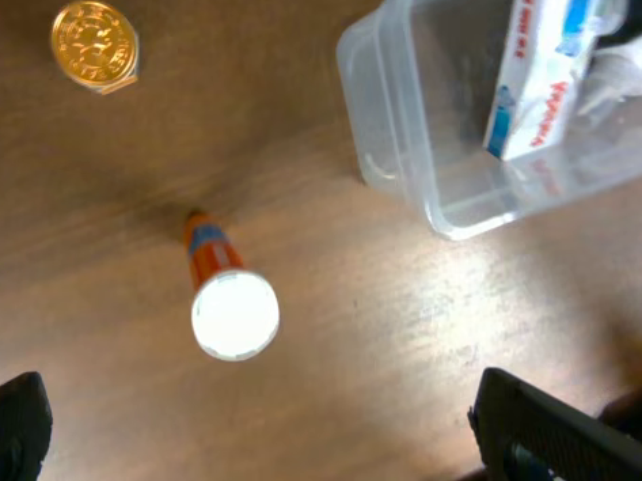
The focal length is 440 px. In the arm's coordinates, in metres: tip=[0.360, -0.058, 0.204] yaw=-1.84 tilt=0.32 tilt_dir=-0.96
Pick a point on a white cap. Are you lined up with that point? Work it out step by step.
White cap: pixel (235, 307)
Going straight down, the gripper lands at: (222, 284)
Offset right in the image ≈ 0.005 m
Offset up in the image ≈ -0.009 m
Image right, in the arm's axes = (cos(yaw), sin(yaw)) = (cos(-1.84), sin(-1.84)) = (-0.266, -0.964)
Image up, in the arm's axes = (-sin(yaw), cos(yaw)) = (0.964, -0.266)
Move = offset right × image right + offset up × image up = 0.005 × (-0.266, -0.964) + (-0.009) × (0.964, -0.266) = (-0.010, -0.002) m
Target = tip + move = (0.360, -0.058) + (-0.010, -0.002) = (0.350, -0.060) m
Length of the move = √((-0.010)² + (-0.002)²) = 0.010 m
Lined up (within 0.02 m)? 0.010 < 0.02, so yes
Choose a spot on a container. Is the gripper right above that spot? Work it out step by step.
Container: pixel (429, 75)
Going straight down, the gripper lands at: (222, 284)
Offset right in the image ≈ 0.162 m
Offset up in the image ≈ 0.101 m
Image right, in the arm's axes = (cos(yaw), sin(yaw)) = (cos(-1.84), sin(-1.84)) = (-0.266, -0.964)
Image up, in the arm's axes = (-sin(yaw), cos(yaw)) = (0.964, -0.266)
Move = offset right × image right + offset up × image up = 0.162 × (-0.266, -0.964) + 0.101 × (0.964, -0.266) = (0.054, -0.183) m
Target = tip + move = (0.360, -0.058) + (0.054, -0.183) = (0.414, -0.241) m
Length of the move = √(0.054² + (-0.183)²) = 0.191 m
Lined up (within 0.02 m)? 0.191 ≥ 0.02, so no
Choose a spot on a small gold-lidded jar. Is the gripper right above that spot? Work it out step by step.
Small gold-lidded jar: pixel (94, 38)
Going straight down, the gripper lands at: (222, 284)
Offset right in the image ≈ -0.053 m
Offset up in the image ≈ 0.103 m
Image right, in the arm's axes = (cos(yaw), sin(yaw)) = (cos(-1.84), sin(-1.84)) = (-0.266, -0.964)
Image up, in the arm's axes = (-sin(yaw), cos(yaw)) = (0.964, -0.266)
Move = offset right × image right + offset up × image up = -0.053 × (-0.266, -0.964) + 0.103 × (0.964, -0.266) = (0.113, 0.024) m
Target = tip + move = (0.360, -0.058) + (0.113, 0.024) = (0.473, -0.034) m
Length of the move = √(0.113² + 0.024²) = 0.116 m
Lined up (within 0.02 m)? 0.116 ≥ 0.02, so no
